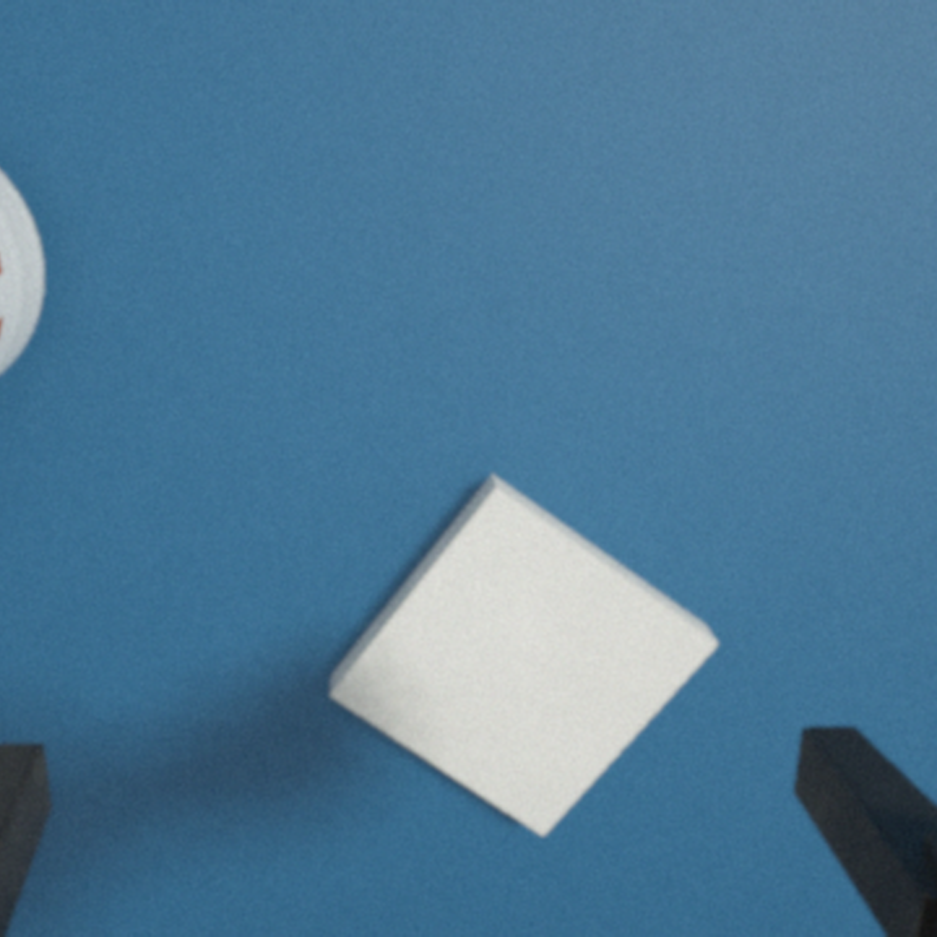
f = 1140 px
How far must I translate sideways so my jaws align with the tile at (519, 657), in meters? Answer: Right 0.029 meters.
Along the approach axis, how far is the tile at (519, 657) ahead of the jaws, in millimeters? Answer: 92 millimeters.
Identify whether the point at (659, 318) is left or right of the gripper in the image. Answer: Right.
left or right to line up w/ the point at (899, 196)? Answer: Right.
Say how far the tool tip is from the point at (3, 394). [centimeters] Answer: 13.3 centimeters.
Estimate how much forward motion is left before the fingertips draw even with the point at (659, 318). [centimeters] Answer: 10.3 centimeters.
